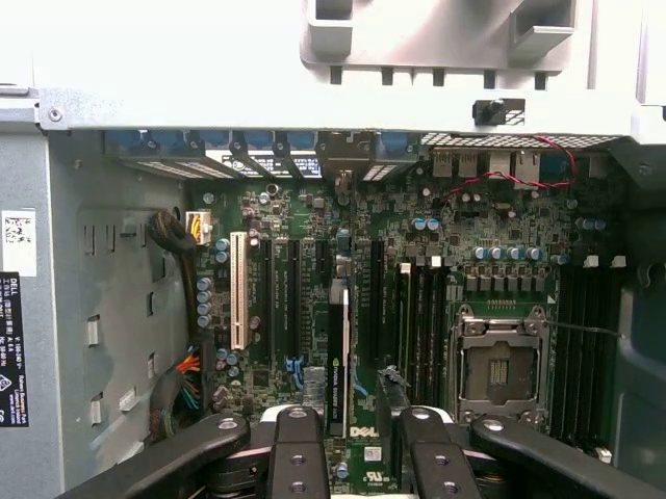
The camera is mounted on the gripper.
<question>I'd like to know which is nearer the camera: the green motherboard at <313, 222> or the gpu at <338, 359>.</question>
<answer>The gpu.</answer>
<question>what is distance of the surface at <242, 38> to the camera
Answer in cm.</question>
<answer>31.0 centimeters.</answer>
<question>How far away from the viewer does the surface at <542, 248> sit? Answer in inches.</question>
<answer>12.1 inches.</answer>
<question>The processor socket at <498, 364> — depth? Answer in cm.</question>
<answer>31.1 centimeters.</answer>
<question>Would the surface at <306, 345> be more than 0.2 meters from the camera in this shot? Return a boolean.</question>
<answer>True</answer>
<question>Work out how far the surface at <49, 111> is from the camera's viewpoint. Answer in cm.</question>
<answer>15.1 centimeters.</answer>
